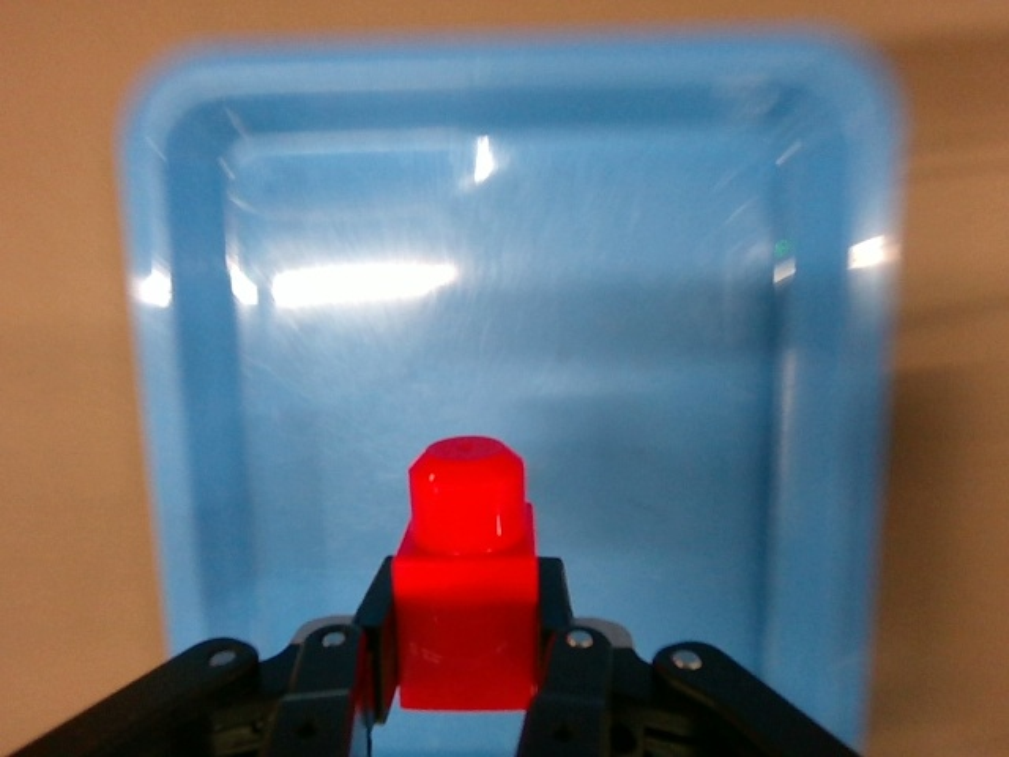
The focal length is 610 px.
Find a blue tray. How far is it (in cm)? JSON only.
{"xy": [596, 253], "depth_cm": 23.9}
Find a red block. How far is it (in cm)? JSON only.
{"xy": [464, 563], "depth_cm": 12.7}
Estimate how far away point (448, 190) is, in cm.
23.6
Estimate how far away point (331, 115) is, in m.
0.222
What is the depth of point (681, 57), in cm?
20.3
